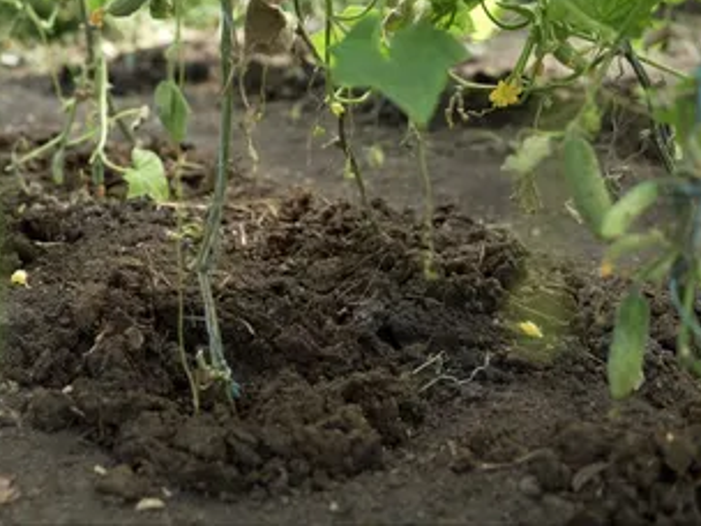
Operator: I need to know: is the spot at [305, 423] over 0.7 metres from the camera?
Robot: Yes
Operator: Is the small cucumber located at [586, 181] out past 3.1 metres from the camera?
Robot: No
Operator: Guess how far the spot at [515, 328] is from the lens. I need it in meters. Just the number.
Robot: 1.94
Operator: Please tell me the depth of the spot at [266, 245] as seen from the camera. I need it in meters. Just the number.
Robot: 2.16
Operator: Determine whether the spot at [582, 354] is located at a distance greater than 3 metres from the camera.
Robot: No
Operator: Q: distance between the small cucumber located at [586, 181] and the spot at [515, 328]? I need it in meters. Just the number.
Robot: 0.40
